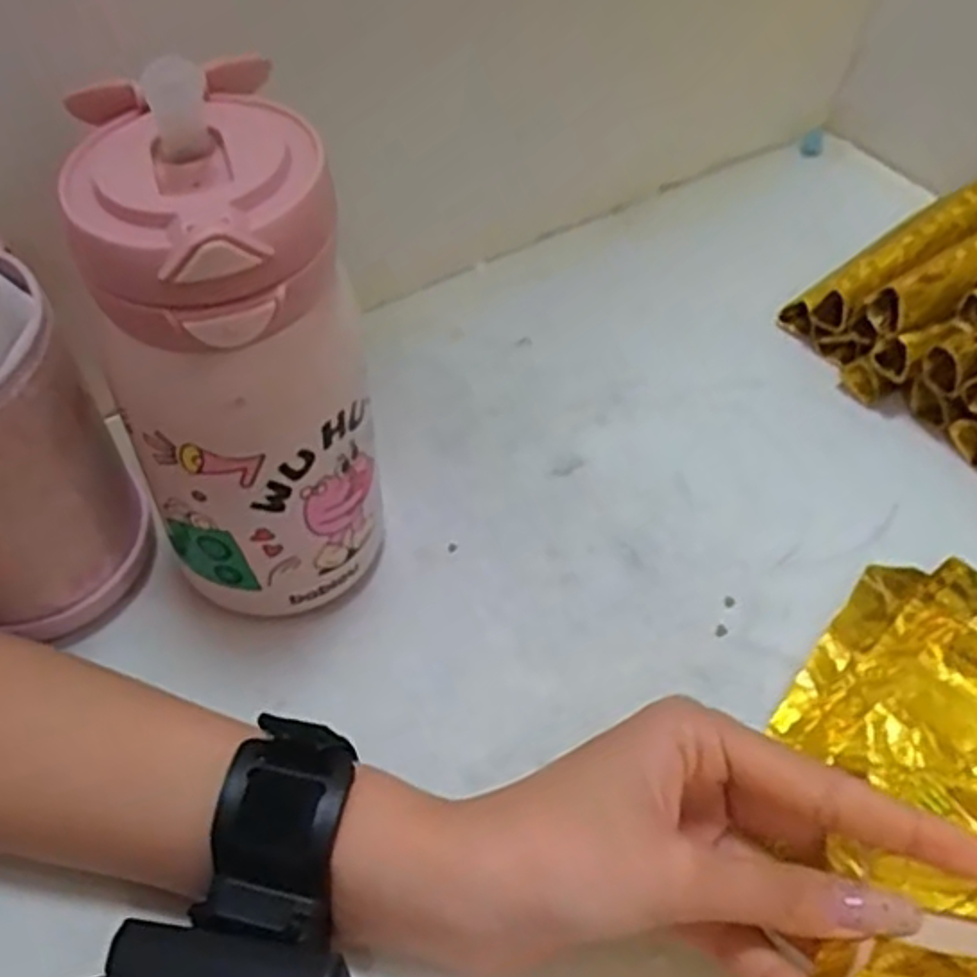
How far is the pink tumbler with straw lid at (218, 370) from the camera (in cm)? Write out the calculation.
Endpoints: (161, 57), (300, 612)
True size ≈ 19.7 cm
Size in the image = √((300 - 161)² + (612 - 57)²) = 572 px
Focal length ≈ 1000 px
Depth = focal length · true size / size in the image = 1000 · 19.7 / 572 = 34.4 cm
